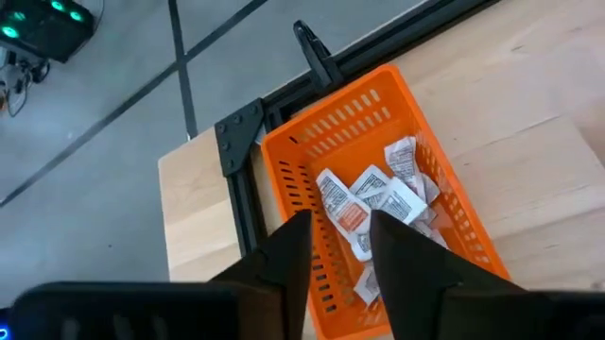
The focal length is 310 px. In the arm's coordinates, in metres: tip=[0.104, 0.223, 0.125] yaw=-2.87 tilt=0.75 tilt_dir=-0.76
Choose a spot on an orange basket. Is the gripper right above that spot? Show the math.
Orange basket: pixel (335, 138)
Where the gripper would land: (399, 243)
Gap right in the image ≈ -0.041 m
Gap up in the image ≈ 0.085 m
Image right, in the arm's axes = (cos(yaw), sin(yaw)) = (cos(-2.87), sin(-2.87)) = (-0.963, -0.268)
Image up, in the arm's axes = (-sin(yaw), cos(yaw)) = (0.268, -0.963)
Move = gap right × image right + gap up × image up = -0.041 × (-0.963, -0.268) + 0.085 × (0.268, -0.963) = (0.062, -0.071) m
Target = tip + move = (0.104, 0.223) + (0.062, -0.071) = (0.166, 0.152) m
Length of the move = √(0.062² + (-0.071)²) = 0.094 m
Lined up (within 0.02 m)? 0.094 ≥ 0.02, so no
